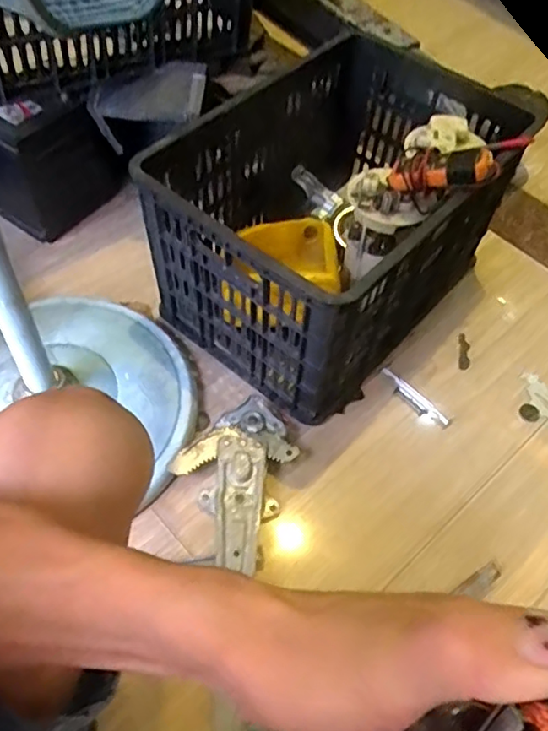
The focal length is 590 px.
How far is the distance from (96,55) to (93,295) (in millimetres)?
334

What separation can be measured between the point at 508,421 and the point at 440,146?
39.0 centimetres

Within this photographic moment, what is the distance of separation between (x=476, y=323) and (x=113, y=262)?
0.597 metres

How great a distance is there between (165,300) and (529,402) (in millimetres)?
557

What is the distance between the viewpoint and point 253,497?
2.390ft

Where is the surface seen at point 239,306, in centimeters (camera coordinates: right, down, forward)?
(-4.4, -7.4, 75.5)

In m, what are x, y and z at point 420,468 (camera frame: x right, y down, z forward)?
(0.201, 0.142, 0.804)

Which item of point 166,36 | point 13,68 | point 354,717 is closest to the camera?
point 354,717

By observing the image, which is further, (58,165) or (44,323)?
(58,165)

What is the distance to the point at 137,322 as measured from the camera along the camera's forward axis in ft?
2.860

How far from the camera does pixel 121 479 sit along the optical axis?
1.031 feet

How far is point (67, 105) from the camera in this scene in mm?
852

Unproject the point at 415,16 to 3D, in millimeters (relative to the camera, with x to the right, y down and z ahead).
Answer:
(360, -885, 1538)

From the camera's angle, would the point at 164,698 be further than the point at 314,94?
No

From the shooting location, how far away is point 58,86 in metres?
0.811

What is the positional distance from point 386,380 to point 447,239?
0.702 feet

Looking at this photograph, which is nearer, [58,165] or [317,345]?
[317,345]

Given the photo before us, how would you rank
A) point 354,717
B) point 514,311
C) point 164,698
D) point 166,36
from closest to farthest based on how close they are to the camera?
point 354,717 < point 164,698 < point 166,36 < point 514,311

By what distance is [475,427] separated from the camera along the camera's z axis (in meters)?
0.838

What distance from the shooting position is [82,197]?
1019 millimetres

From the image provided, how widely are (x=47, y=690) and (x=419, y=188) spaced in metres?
0.658

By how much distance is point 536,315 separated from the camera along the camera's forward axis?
3.175 feet

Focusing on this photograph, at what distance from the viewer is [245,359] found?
83.6 centimetres
